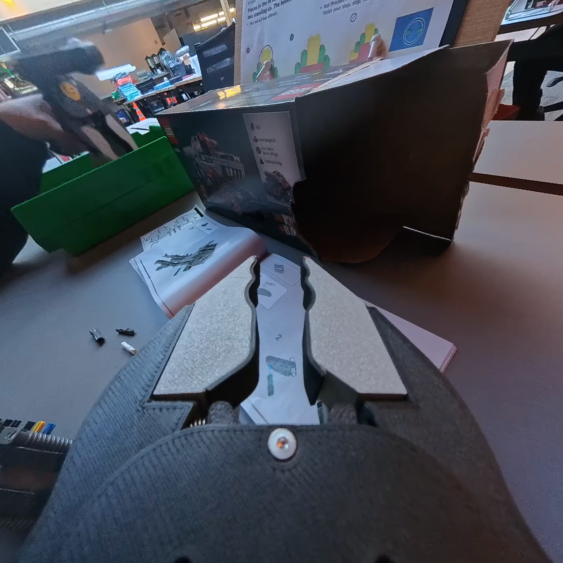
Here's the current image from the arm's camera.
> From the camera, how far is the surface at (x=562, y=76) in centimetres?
152.4
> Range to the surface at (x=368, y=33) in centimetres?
23.4
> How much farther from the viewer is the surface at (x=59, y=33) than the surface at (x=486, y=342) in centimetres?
452.4
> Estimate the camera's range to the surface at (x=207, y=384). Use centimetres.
6.5
